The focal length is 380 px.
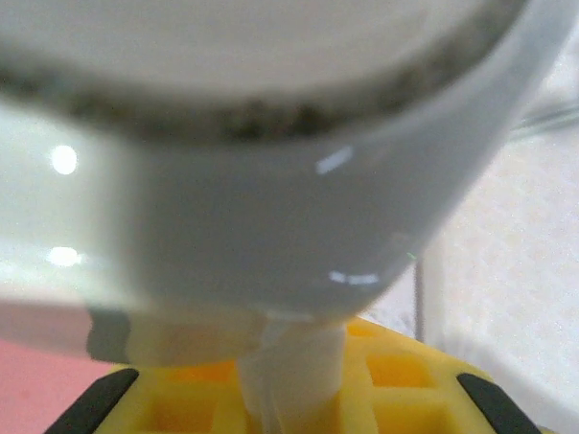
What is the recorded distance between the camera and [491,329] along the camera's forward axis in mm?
662

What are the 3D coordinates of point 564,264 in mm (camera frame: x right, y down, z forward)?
(459, 80, 615)

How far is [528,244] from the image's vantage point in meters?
0.658

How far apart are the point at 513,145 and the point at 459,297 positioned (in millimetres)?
317

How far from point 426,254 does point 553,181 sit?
0.265 metres

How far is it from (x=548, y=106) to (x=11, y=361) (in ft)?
2.698

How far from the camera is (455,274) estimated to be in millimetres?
732

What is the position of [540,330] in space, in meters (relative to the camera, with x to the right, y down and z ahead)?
(0.417, 0.188, 0.613)

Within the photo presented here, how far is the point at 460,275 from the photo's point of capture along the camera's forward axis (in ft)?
2.381

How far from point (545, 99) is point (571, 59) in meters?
0.098

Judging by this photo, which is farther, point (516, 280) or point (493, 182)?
point (493, 182)

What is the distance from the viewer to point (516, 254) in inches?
26.33

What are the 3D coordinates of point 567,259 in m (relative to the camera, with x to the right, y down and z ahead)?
(0.464, 0.070, 0.613)

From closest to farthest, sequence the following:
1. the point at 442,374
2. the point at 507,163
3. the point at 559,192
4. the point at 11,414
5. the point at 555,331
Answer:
the point at 442,374
the point at 11,414
the point at 555,331
the point at 559,192
the point at 507,163

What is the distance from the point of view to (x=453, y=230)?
75.9 cm

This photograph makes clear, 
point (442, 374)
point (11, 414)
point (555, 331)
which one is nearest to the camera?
point (442, 374)

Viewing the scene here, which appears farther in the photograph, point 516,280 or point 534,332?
point 516,280

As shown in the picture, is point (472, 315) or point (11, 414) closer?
point (11, 414)

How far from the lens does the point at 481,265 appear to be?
0.704 meters

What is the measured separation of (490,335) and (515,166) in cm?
32.4

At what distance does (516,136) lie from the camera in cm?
71.6

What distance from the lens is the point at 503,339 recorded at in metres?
0.645

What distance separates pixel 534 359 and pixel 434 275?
8.64 inches
